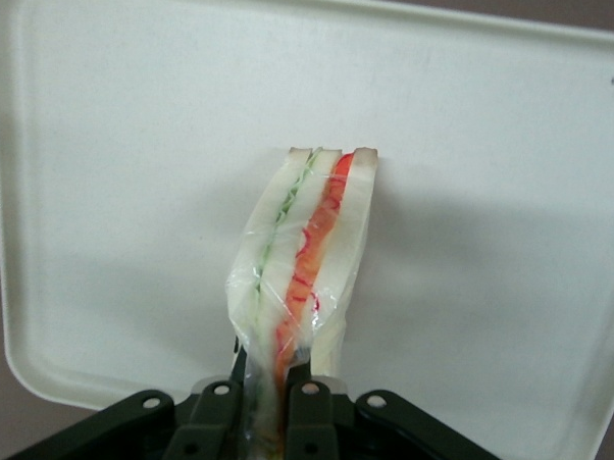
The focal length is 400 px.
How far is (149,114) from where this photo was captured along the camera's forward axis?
0.223 metres

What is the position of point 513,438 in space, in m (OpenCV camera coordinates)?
(0.131, 0.132, 0.248)

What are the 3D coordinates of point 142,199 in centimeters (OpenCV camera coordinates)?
(-9.8, -1.8, 23.5)

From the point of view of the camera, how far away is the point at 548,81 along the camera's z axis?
0.648 ft

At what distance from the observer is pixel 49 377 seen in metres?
0.271

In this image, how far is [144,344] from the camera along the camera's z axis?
0.852 feet

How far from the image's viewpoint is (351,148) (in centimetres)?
21.5

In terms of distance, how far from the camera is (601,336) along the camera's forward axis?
22.5 cm

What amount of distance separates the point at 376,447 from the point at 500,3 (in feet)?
0.674

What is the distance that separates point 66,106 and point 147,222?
0.080 metres

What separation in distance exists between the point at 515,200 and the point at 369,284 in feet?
0.301

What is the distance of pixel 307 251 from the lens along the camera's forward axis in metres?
0.148

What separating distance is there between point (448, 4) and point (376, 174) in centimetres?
9.0

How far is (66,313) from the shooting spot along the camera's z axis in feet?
0.853

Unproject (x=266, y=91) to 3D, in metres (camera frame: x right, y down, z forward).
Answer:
(-0.022, -0.075, 0.213)

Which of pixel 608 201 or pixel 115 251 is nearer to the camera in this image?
pixel 608 201

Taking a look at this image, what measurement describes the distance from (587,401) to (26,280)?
1.180ft

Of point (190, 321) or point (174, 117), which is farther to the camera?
point (190, 321)

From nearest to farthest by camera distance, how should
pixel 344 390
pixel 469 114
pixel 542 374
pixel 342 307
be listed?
1. pixel 344 390
2. pixel 342 307
3. pixel 469 114
4. pixel 542 374

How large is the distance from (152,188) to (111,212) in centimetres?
3.2

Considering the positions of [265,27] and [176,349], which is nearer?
[265,27]

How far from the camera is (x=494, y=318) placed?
23.0 centimetres

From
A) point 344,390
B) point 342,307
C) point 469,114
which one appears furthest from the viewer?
point 469,114
